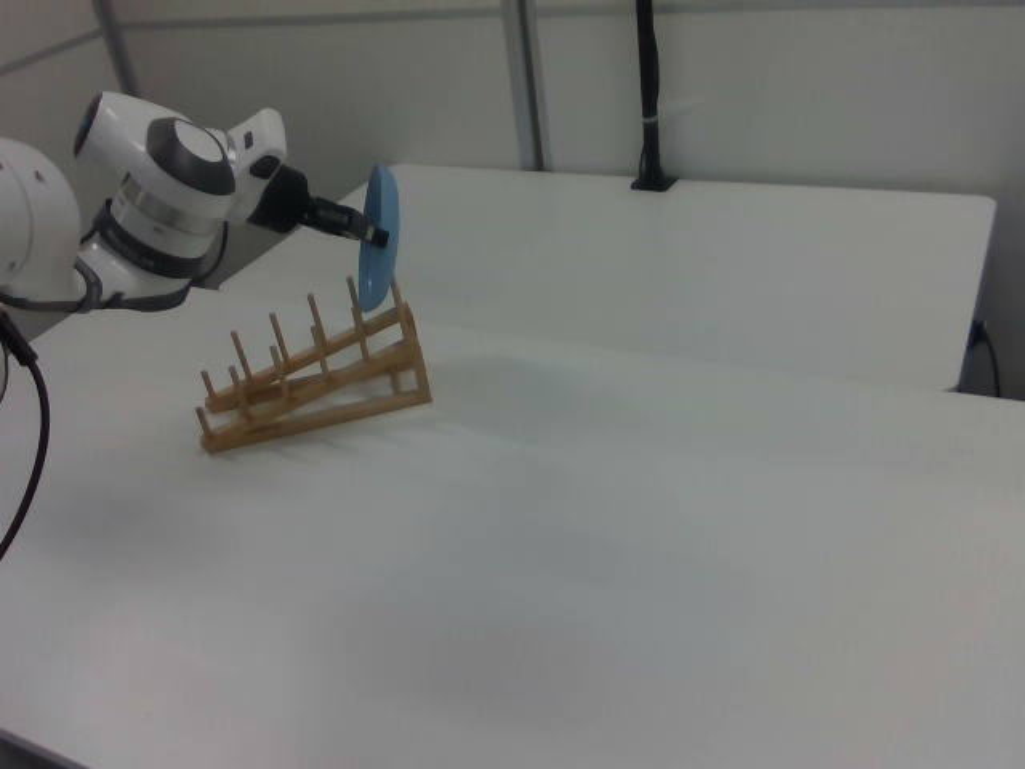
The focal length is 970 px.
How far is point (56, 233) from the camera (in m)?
0.724
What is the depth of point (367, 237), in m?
1.173
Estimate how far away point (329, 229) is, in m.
1.130
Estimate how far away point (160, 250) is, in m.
0.930
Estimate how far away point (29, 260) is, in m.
0.710
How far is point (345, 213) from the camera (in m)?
1.091
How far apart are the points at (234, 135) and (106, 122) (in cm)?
14.1
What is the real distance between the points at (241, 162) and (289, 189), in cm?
6.9
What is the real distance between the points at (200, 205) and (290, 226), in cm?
17.8
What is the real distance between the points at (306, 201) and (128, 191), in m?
0.215
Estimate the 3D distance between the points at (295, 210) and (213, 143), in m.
0.140
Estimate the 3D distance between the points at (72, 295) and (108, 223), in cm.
12.2
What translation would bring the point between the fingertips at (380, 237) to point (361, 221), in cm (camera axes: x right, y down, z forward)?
-1.4, -1.0, -5.9
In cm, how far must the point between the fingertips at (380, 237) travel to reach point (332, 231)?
7.9
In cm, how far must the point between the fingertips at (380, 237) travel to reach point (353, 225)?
8.7
